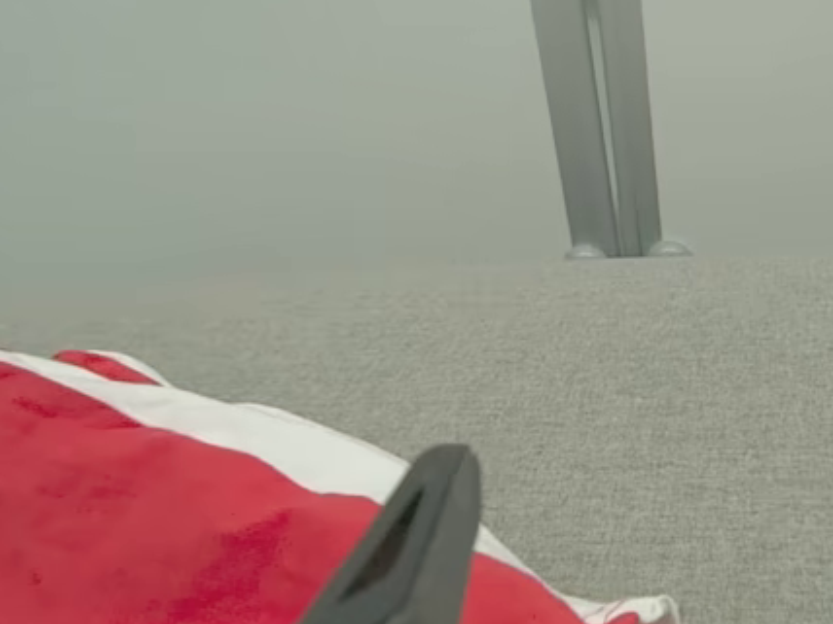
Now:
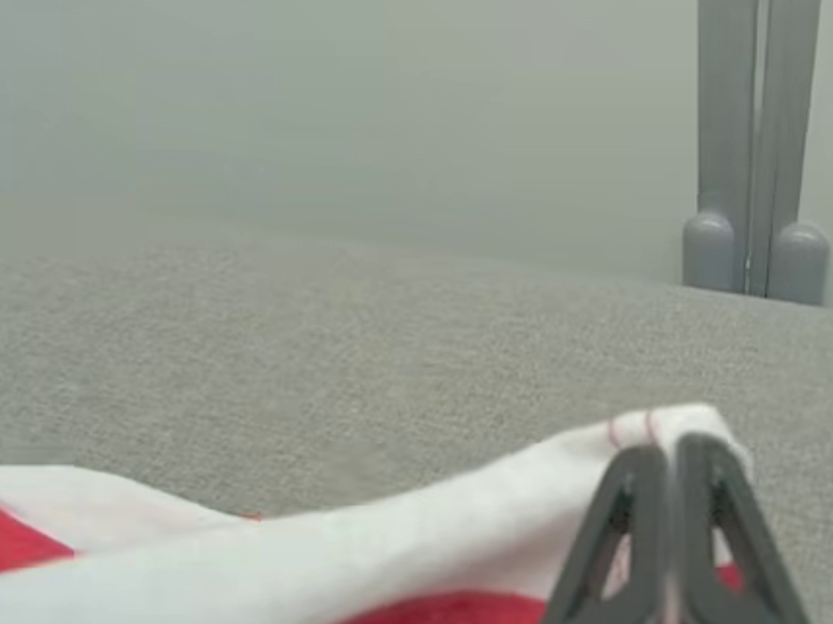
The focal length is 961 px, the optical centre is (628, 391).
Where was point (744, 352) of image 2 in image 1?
[615, 276]
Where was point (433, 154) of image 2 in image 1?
[321, 236]
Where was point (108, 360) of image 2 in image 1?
hidden
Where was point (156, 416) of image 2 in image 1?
hidden
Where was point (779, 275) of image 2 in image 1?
hidden
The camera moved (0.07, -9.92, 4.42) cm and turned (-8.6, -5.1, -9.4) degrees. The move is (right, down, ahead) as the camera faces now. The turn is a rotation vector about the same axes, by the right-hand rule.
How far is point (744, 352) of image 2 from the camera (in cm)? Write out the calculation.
Match in image 1: (615, 276)
Lens distortion: small
Without the rotation = (615, 276) rotated by (8.6, 5.1, 9.4) degrees = (733, 132)
Disparity in y = 132 - 352 = -220 px
Pixels from centre = 132 - 391 = -259 px
Depth = (focal length × move down - pixels from centre × move ahead) / disparity = (961 × (-9.92) - (-259) × 4.42) / (-220) = (-9533.12 - (-1144.78)) / (-220) = -8388.34 / (-220) = 38.1 cm
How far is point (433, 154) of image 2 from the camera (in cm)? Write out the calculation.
Match in image 1: (321, 236)
Lens distortion: small
Without the rotation = (321, 236) rotated by (8.6, 5.1, 9.4) degrees = (444, 46)
Disparity in y = 46 - 154 = -108 px
Pixels from centre = 46 - 391 = -345 px
Depth = (focal length × move down - pixels from centre × move ahead) / disparity = (961 × (-9.92) - (-345) × 4.42) / (-108) = (-9533.12 - (-1524.9)) / (-108) = -8008.22 / (-108) = 74.2 cm
